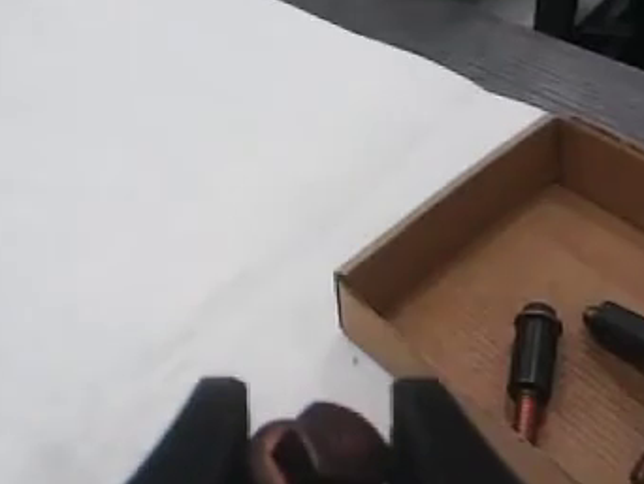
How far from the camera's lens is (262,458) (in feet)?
0.359

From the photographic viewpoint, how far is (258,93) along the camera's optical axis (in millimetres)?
550

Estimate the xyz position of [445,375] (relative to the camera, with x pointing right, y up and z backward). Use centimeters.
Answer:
(4.8, -5.2, -36.4)

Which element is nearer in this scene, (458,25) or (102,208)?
(102,208)

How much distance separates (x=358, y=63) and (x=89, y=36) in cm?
18.1

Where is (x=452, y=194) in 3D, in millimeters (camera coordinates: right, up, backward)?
(61, 22, -426)

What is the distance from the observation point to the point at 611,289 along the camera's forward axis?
43.1cm

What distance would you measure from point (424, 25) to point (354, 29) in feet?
0.148

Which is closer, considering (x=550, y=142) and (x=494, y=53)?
(x=550, y=142)

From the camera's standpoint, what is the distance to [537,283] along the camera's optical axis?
0.435m

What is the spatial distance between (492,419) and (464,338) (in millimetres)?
71

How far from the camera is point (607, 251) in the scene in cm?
44.6

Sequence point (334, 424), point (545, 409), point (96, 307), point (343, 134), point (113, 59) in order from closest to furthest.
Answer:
point (334, 424), point (545, 409), point (96, 307), point (343, 134), point (113, 59)

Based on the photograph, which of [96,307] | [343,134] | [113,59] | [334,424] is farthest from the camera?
[113,59]

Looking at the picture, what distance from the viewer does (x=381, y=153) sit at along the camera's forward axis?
1.663 feet

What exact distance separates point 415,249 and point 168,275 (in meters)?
0.123

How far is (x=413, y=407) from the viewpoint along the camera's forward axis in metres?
0.106

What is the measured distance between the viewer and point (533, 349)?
39.1 centimetres

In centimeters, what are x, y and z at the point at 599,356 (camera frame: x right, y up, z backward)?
(12.1, -5.0, -40.5)

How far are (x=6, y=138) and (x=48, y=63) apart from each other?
0.073 metres

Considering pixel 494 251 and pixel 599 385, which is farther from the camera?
pixel 494 251

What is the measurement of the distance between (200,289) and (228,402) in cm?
34.4

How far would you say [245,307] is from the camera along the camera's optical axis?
0.439m
